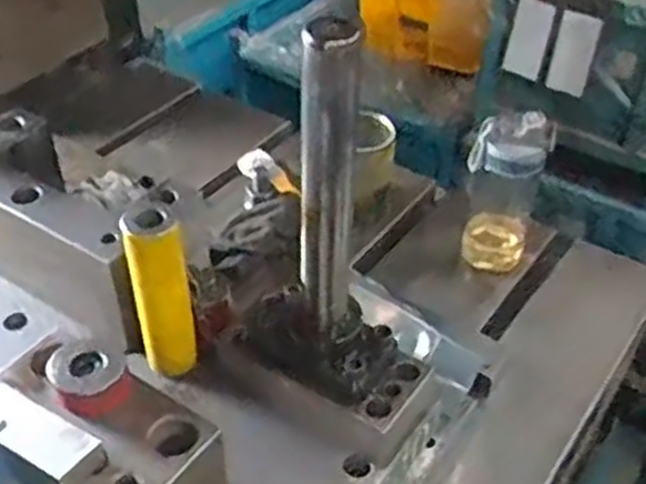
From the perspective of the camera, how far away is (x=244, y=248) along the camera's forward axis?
84.0cm

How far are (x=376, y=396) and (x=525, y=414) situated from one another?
11.19 inches

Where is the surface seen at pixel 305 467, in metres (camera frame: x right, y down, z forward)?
(-0.012, 0.161, 0.560)

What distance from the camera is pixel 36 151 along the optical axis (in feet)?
2.35

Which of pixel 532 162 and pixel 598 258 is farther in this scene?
pixel 598 258

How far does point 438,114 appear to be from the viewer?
2055 millimetres

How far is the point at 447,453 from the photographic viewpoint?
713 millimetres

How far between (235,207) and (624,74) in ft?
3.59

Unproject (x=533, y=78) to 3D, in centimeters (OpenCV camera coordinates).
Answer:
(45.1, -34.9, 176.1)

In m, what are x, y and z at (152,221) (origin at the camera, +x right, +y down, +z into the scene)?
(-0.118, -0.014, 0.557)

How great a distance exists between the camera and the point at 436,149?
6.909 feet

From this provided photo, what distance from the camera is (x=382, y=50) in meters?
2.32

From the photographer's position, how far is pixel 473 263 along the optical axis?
0.92 metres

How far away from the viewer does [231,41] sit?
231.9cm

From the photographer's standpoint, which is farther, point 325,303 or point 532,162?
point 532,162

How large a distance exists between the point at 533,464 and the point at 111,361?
0.44 metres

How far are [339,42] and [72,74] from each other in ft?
2.46

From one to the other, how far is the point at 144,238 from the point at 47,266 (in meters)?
0.15

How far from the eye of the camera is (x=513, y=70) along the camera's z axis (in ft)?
5.92

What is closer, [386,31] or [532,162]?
[532,162]

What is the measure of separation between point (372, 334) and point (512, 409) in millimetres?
272

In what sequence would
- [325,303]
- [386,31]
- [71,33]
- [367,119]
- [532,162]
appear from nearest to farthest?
[71,33]
[325,303]
[532,162]
[367,119]
[386,31]

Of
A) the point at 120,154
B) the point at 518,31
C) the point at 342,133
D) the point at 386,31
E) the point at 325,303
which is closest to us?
the point at 342,133
